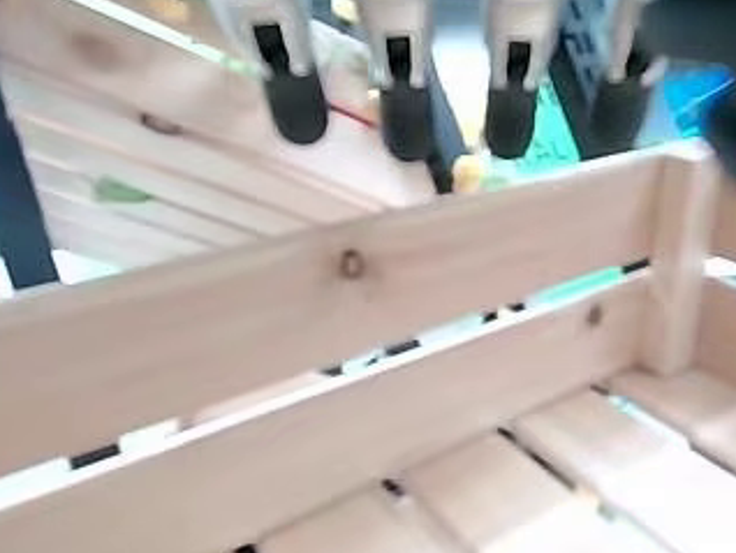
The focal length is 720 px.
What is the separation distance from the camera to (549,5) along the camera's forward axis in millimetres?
164

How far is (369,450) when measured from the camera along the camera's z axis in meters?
0.307

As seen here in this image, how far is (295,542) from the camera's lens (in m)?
0.289

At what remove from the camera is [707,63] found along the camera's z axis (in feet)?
0.220

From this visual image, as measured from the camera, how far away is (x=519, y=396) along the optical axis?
1.125ft

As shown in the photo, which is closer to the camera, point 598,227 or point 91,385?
point 91,385

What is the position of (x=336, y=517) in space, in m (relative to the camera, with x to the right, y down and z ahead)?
(-0.013, 0.100, 0.299)

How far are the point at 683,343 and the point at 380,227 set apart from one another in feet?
0.610

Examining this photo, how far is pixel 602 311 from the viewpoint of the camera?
357 mm

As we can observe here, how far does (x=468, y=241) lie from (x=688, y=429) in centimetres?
14.0

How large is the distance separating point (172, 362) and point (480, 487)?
136 mm

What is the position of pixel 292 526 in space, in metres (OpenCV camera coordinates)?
(-0.030, 0.102, 0.298)

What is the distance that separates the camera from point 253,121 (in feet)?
2.429

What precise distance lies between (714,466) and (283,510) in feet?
0.616

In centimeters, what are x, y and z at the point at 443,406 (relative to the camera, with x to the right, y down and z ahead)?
(3.4, 5.8, 32.1)

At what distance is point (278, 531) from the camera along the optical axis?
295mm

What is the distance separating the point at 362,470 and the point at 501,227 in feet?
0.401

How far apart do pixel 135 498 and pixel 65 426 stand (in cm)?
3.5

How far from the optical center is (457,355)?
31.9 cm
